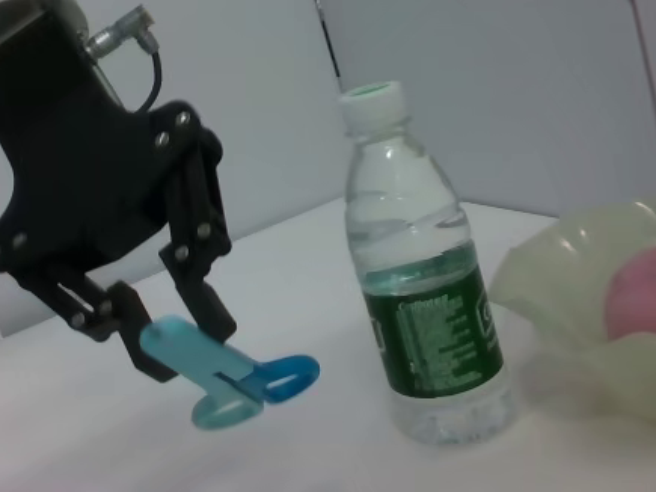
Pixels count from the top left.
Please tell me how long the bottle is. 7.0 inches
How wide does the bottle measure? 2.2 inches
